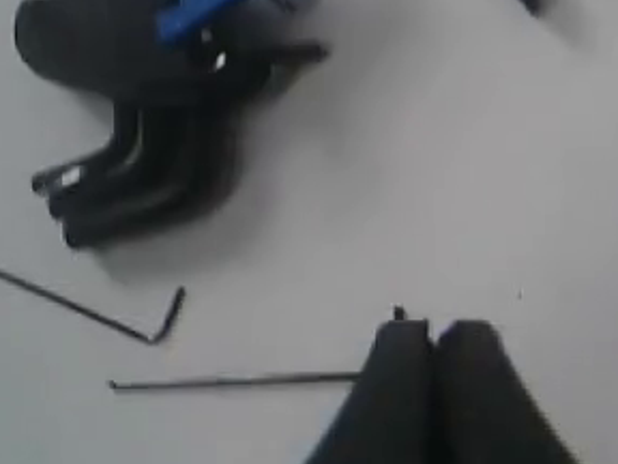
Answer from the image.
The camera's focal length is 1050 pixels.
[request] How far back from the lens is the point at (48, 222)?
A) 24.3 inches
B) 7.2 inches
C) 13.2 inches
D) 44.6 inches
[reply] C) 13.2 inches
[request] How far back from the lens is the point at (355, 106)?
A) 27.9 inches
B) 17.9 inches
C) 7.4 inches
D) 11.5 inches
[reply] D) 11.5 inches
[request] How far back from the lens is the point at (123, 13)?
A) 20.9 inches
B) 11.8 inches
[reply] B) 11.8 inches
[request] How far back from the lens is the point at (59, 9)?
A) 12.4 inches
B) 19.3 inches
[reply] A) 12.4 inches
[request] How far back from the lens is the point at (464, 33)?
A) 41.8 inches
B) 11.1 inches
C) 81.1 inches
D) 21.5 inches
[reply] B) 11.1 inches
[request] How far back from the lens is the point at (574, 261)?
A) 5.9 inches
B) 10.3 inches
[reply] B) 10.3 inches
